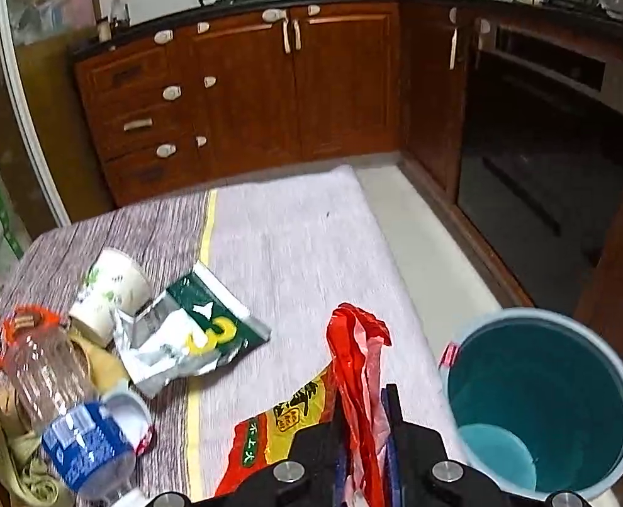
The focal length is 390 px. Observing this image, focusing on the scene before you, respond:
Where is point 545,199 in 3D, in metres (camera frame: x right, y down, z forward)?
(0.494, -0.131, 0.719)

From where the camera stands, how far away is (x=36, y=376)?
0.218 meters

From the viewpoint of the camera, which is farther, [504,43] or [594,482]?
[504,43]

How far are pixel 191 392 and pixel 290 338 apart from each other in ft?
0.336

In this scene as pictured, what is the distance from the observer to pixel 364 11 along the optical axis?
123.6 cm

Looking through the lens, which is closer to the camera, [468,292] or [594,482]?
[594,482]

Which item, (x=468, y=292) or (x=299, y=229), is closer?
(x=299, y=229)

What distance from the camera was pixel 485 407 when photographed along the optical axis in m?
0.519

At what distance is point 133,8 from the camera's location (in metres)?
1.417

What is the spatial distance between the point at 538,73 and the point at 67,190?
1447 millimetres

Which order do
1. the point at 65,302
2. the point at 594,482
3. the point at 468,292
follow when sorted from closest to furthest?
the point at 594,482, the point at 65,302, the point at 468,292

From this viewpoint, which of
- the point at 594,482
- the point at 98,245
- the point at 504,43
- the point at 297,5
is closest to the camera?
the point at 594,482

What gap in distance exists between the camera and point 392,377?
0.983 ft

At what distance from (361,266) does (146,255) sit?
0.278 m

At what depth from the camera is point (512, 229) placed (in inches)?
34.55

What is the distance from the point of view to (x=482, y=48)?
82.7 cm

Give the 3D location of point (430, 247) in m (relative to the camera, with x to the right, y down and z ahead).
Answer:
(0.387, -0.025, 1.224)

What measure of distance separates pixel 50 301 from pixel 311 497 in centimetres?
51.4

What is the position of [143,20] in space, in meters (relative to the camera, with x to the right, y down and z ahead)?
(-0.818, -1.102, 1.454)

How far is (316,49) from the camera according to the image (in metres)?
1.314

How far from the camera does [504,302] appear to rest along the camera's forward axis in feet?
3.200

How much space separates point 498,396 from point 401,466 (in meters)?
0.518

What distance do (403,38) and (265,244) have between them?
1230mm
